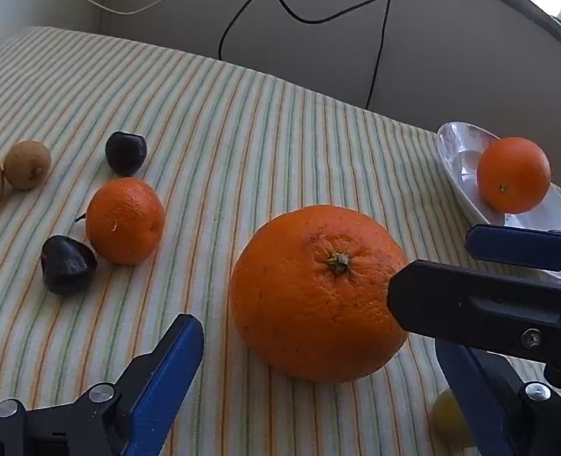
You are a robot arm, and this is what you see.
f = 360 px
Looking at this photo, is pixel x=162, y=400 or pixel x=323, y=341 farther from where the picture was taken?
Answer: Pixel x=323, y=341.
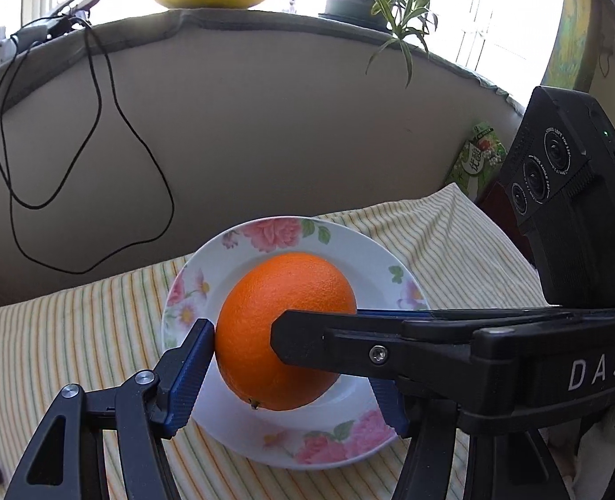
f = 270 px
Looking at this photo, is pixel x=145, y=223 or pixel x=220, y=422 farther from where the picture was taken?
Answer: Pixel x=145, y=223.
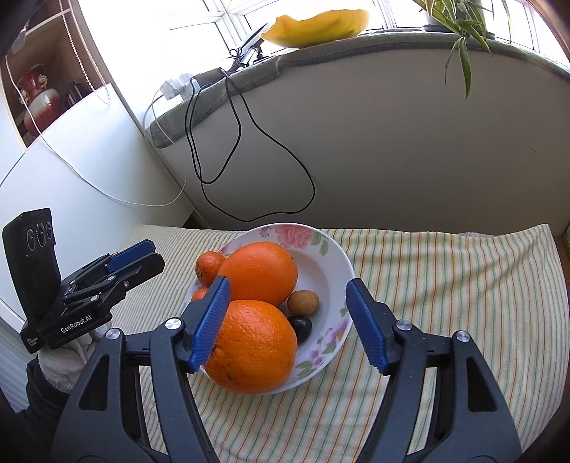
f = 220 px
Looking at this photo, is pixel x=201, y=263 or pixel x=221, y=294 farther from where the picture was taken?
Answer: Pixel x=201, y=263.
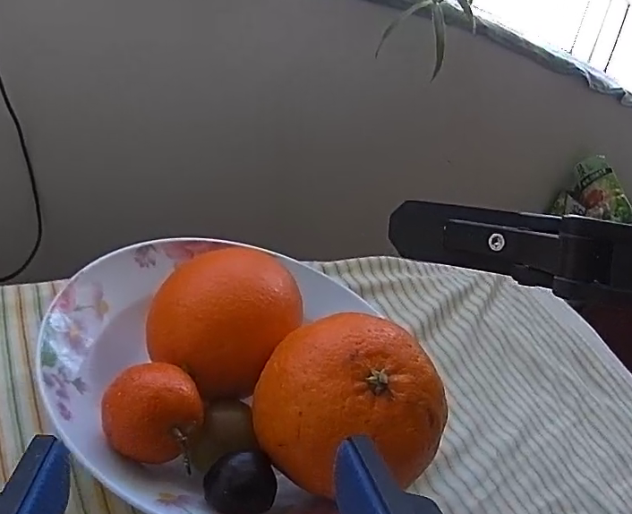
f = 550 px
Looking at this photo, is pixel x=495, y=252 or pixel x=268, y=27 farther from where the picture was taken?
Answer: Pixel x=268, y=27.
